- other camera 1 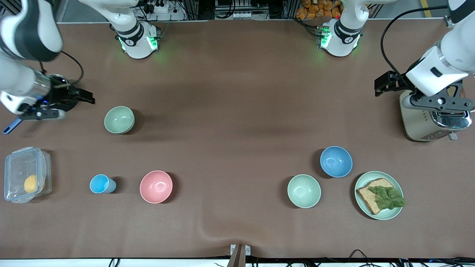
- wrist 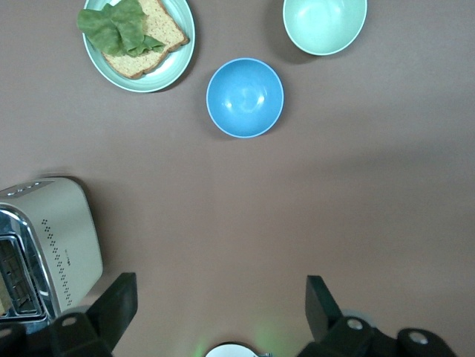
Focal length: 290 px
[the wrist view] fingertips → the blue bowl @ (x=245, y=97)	44 centimeters
